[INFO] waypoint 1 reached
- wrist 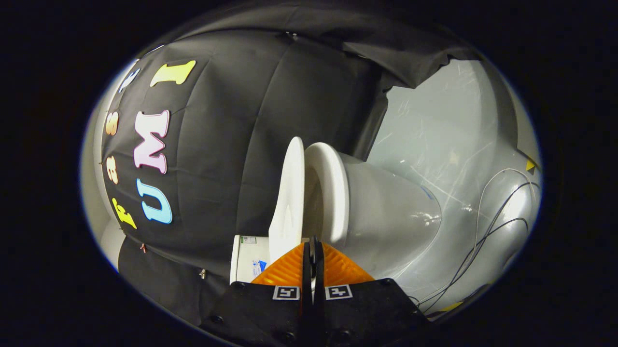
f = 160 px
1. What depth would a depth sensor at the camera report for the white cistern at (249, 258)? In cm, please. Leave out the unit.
38.2
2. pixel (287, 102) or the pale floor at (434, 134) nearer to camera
pale floor at (434, 134)
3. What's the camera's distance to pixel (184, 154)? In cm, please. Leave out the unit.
55.6
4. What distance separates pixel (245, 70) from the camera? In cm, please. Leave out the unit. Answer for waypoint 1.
47.4
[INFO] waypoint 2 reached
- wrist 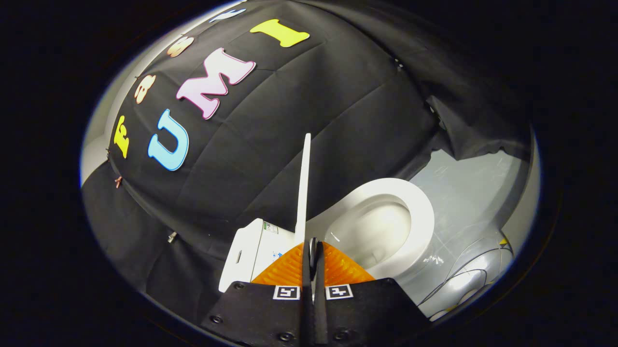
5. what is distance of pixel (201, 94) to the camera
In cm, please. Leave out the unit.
48.6
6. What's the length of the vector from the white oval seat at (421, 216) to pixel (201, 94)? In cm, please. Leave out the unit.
96.4
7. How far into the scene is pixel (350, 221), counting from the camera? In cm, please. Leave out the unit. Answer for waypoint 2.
50.6
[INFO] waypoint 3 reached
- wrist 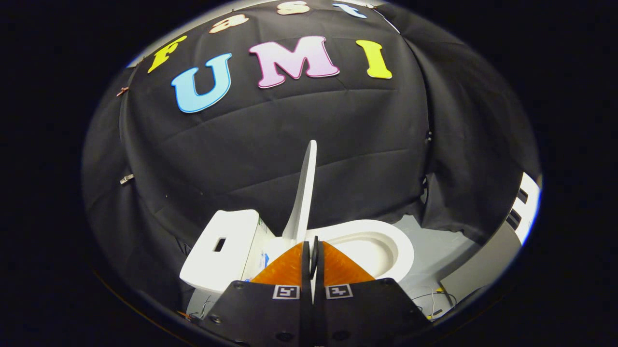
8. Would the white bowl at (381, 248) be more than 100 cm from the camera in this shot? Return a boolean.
False
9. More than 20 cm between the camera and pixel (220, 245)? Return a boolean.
True
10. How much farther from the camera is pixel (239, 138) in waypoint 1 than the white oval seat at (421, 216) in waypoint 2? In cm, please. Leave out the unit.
31.1
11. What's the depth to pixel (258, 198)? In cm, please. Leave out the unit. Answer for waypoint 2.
76.7
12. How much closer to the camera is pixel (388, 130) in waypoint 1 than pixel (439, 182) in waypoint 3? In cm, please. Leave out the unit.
21.2
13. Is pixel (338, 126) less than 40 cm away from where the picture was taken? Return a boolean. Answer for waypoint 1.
False
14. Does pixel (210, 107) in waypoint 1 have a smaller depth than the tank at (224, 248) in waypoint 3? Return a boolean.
False
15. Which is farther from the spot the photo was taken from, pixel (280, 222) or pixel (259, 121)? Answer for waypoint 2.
pixel (280, 222)
